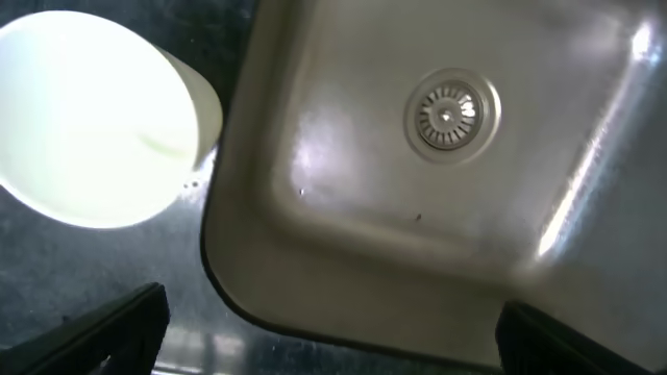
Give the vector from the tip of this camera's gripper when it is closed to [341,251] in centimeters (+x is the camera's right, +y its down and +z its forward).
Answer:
(1.1, 4.3, 31.6)

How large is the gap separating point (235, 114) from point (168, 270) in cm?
11.4

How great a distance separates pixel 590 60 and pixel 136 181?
1.599 feet

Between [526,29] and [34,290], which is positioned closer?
[34,290]

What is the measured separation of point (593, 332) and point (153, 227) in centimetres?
50.3

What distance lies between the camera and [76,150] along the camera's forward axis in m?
0.12

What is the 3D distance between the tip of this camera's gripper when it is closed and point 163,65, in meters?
0.10

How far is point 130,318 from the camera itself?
0.263 feet

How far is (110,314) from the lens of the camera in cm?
7.6

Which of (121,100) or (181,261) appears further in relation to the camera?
(181,261)

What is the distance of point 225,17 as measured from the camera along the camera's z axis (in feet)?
0.61

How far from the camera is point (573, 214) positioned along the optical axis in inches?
17.16

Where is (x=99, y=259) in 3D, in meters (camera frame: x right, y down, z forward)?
(-0.153, 0.046, 0.223)

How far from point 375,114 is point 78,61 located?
1.058 feet

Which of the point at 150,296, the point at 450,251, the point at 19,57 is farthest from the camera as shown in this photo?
the point at 450,251

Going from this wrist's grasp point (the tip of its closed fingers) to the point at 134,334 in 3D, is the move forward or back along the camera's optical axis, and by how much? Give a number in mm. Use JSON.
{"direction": "back", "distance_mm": 18}

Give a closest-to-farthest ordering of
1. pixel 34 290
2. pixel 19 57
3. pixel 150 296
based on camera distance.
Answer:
pixel 150 296 < pixel 19 57 < pixel 34 290

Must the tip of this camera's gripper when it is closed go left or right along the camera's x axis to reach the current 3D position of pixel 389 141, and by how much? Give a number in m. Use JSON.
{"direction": "right", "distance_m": 0.069}

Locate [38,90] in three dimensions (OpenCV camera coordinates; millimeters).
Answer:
(-100, -34, 115)

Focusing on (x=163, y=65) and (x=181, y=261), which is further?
(x=181, y=261)

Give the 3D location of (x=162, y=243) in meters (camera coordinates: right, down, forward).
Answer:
(-0.111, 0.034, 0.222)

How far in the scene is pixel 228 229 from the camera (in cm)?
29.7

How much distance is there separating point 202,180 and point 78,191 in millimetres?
88

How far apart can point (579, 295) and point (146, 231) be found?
0.50 metres

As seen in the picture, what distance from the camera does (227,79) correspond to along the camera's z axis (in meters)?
0.20

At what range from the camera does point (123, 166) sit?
12.6 centimetres

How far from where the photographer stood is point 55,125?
0.392 feet
